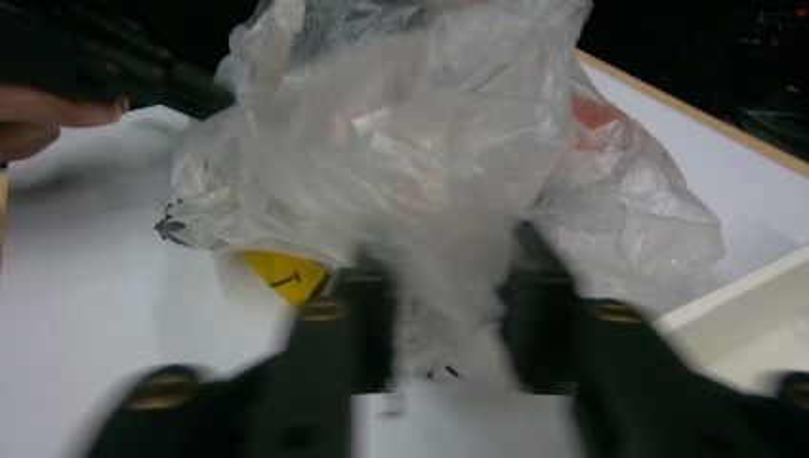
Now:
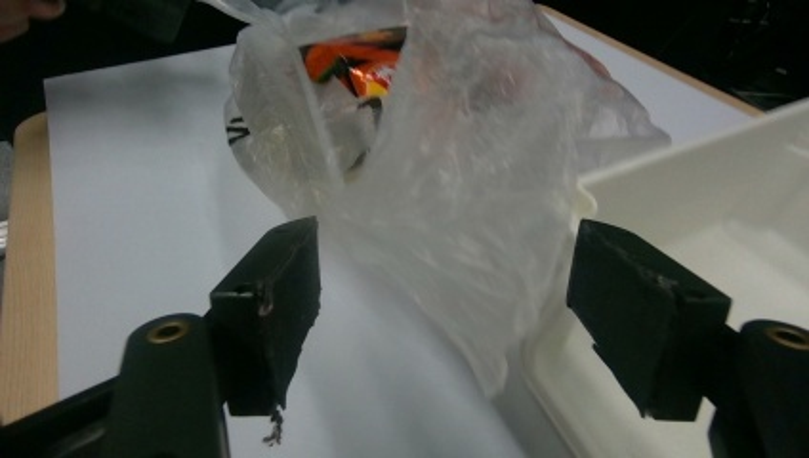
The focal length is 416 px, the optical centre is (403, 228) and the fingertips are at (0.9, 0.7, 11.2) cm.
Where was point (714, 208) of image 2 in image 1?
[786, 310]
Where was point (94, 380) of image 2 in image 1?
out of view
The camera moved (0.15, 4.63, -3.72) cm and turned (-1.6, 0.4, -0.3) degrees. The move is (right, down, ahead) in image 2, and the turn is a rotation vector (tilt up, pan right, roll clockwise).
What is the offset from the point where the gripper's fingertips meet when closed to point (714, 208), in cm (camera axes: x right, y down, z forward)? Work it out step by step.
In image 1: (786, 310)
Lens distortion: small
Without the rotation = (786, 310) rotated by (1.6, -0.4, 0.3) degrees = (778, 299)
Disparity in y = 299 - 208 = 91 px
Pixels from centre = 299 - 228 = 71 px
Depth = (focal length · move down - pixels from centre · move ahead) / disparity = (416 · 4.63 - 71 · (-3.72)) / 91 = (1926.08 - (-264.12)) / 91 = 2190.2 / 91 = 24.1 cm
Right of the camera ≈ 18.2 cm
Down from the camera ≈ -1.1 cm
Offset = (right, down, depth) - fingertips = (18.2, -1.1, 24.1) - (0.9, 0.7, 11.2) = (17.3, -1.8, 12.9) cm
Between the fingers? no
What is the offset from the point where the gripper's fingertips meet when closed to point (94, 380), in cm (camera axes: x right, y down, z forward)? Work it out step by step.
In image 1: out of view, so can't triangulate
Depth ≈ 18.7 cm
Right of the camera ≈ -14.1 cm
Down from the camera ≈ 6.9 cm
Offset = (right, down, depth) - fingertips = (-14.1, 6.9, 18.7) - (0.9, 0.7, 11.2) = (-15.0, 6.2, 7.5) cm
Between the fingers? no
